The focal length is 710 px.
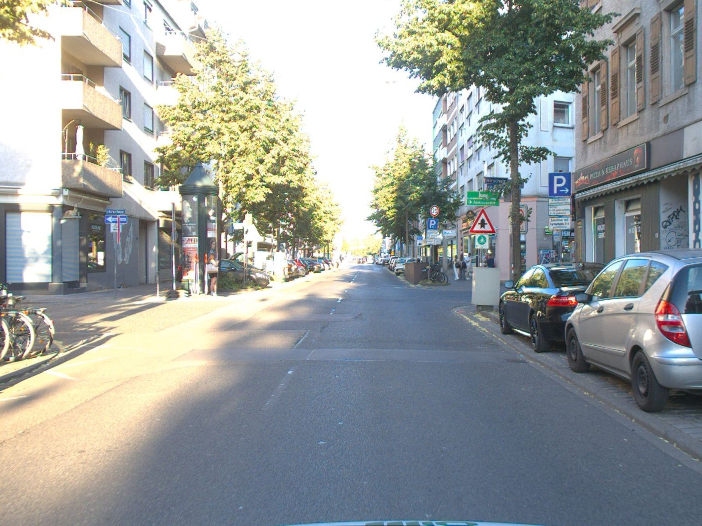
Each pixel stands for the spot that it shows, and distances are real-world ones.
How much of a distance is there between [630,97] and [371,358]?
1298cm

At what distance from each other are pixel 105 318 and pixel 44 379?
9.62 meters

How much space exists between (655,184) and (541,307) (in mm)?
8223

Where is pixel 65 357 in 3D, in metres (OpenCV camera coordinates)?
(-4.74, 1.49, 12.03)

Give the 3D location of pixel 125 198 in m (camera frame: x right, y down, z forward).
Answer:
(-11.22, -3.09, 35.86)

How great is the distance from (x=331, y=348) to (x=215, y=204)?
19.7m

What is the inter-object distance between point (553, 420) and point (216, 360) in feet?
18.4

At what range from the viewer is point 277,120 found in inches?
1320

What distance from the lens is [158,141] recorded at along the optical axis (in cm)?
4119

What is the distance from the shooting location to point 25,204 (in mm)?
28090

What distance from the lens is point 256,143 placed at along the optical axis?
31745 mm

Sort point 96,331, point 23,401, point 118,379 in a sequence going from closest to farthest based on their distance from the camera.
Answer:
point 23,401, point 118,379, point 96,331

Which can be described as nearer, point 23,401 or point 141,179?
point 23,401

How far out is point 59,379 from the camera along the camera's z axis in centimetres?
967

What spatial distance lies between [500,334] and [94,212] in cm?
2255

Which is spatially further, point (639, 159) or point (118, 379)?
point (639, 159)

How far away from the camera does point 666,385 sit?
6833 mm

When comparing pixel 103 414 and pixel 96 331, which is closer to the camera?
pixel 103 414

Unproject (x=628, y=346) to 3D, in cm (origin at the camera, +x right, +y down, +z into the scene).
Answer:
(306, 88, 770)

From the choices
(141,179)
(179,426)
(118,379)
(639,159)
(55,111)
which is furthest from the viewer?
(141,179)

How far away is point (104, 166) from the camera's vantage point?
32.9 meters

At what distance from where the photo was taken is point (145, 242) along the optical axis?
4075 cm

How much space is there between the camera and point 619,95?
65.2 feet
